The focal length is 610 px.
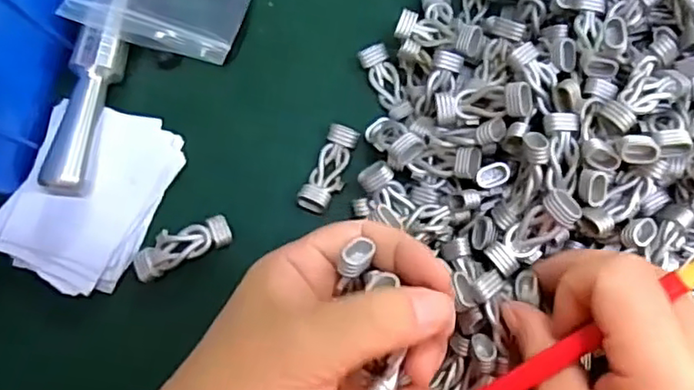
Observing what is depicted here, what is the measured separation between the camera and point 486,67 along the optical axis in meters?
0.289

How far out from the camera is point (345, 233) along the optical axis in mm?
238

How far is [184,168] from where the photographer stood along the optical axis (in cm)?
31.6

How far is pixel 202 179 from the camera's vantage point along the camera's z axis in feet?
1.037

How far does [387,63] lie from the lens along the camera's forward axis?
31.4 cm

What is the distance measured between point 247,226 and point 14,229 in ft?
0.358

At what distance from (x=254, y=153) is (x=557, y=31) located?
0.161m

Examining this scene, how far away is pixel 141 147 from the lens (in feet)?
1.027

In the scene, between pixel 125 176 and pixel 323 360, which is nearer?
pixel 323 360

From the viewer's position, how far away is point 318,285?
228mm

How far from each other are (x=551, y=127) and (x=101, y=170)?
21.5cm

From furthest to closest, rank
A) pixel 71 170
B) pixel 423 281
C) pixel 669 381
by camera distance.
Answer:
1. pixel 71 170
2. pixel 423 281
3. pixel 669 381

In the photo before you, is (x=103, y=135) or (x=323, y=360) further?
(x=103, y=135)

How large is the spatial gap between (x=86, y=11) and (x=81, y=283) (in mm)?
132

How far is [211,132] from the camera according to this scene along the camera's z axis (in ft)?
1.052

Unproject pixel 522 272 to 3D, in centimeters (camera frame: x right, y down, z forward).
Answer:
(7.6, 3.4, 26.3)

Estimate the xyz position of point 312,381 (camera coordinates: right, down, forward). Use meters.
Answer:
(-0.010, 0.058, 0.199)

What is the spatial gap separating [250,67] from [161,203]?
0.082m

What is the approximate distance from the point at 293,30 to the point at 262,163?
0.246 ft

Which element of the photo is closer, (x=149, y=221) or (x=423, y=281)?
(x=423, y=281)

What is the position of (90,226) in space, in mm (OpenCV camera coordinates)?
(-121, 14, 309)

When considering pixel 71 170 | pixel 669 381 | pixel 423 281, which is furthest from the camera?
pixel 71 170

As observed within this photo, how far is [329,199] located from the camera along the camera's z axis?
301 millimetres
